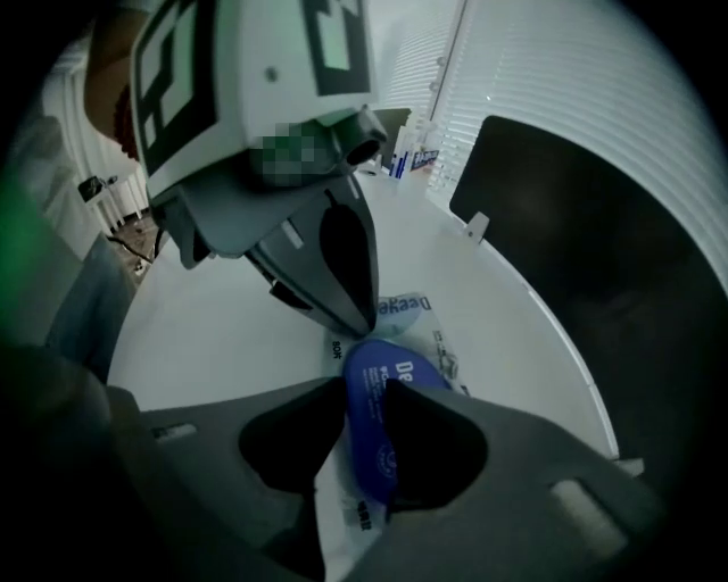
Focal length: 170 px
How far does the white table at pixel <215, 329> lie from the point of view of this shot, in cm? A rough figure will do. 12 centimeters
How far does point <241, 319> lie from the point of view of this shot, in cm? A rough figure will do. 13 centimeters
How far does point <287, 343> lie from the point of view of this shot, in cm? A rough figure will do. 13 centimeters
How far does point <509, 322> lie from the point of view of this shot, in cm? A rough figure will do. 19 centimeters
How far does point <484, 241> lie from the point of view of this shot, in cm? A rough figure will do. 31 centimeters
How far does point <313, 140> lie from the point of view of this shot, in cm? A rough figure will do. 7 centimeters
